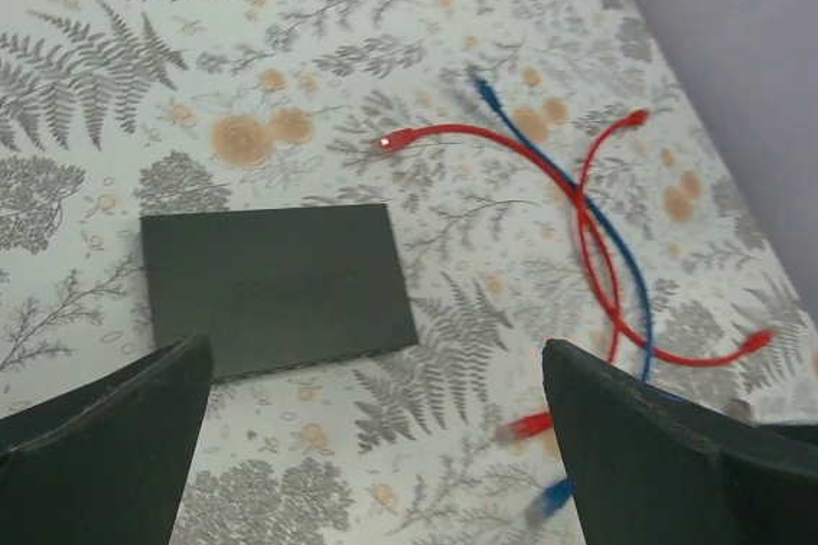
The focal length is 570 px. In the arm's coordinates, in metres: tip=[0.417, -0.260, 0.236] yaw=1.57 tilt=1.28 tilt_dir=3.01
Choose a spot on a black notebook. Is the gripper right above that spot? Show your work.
Black notebook: at (287, 286)
Going straight down, the gripper lands at: (227, 435)
Error right in the picture ≈ 0.022 m
Error up in the picture ≈ 0.087 m
Picture right, in the arm's axes = (cos(yaw), sin(yaw)) = (cos(1.57), sin(1.57)) = (0.001, 1.000)
Picture up, in the arm's axes = (-sin(yaw), cos(yaw)) = (-1.000, 0.001)
Move = error right · picture right + error up · picture up = 0.022 · (0.001, 1.000) + 0.087 · (-1.000, 0.001) = (-0.087, 0.022) m
Goal = tip + move = (0.417, -0.260) + (-0.087, 0.022) = (0.330, -0.238) m
Length of the move = √((-0.087)² + 0.022²) = 0.090 m
Lined up (within 0.02 m)? 0.090 ≥ 0.02, so no
